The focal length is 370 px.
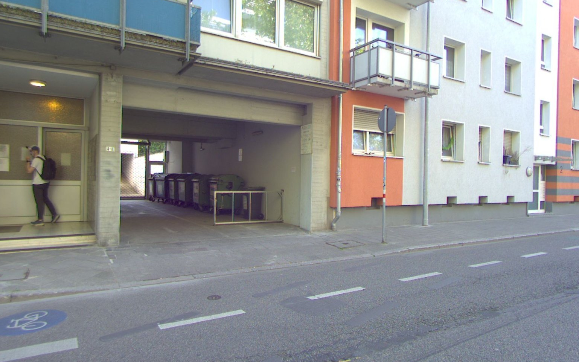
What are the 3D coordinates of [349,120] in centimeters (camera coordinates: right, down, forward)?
(170, -165, 1059)

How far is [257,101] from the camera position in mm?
9808

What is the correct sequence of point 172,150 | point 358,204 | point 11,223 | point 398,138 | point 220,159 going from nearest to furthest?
point 11,223 → point 358,204 → point 398,138 → point 220,159 → point 172,150

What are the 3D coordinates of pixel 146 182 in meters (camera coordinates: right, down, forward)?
(-8.18, 0.10, 20.81)

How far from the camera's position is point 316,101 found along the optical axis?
10118 mm

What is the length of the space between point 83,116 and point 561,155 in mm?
19788

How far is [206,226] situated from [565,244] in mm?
8986

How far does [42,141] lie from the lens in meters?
8.84

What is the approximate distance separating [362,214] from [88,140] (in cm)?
787

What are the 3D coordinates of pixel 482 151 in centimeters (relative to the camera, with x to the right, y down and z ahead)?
(734, -106, 1456)

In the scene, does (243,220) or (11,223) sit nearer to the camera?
(11,223)

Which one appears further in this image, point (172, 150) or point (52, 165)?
point (172, 150)

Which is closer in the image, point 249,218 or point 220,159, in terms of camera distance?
point 249,218

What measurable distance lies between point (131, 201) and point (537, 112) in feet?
62.0

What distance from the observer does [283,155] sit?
11.5 meters

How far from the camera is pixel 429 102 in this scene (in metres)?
12.5

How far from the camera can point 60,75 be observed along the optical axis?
24.1ft

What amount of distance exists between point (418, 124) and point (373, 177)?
265 cm

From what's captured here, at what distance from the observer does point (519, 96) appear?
15670 mm

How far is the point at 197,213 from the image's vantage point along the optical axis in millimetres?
12670

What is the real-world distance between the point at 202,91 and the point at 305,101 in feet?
9.22

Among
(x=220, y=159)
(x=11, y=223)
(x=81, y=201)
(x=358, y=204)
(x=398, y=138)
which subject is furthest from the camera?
(x=220, y=159)

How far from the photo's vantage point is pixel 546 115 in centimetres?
1708
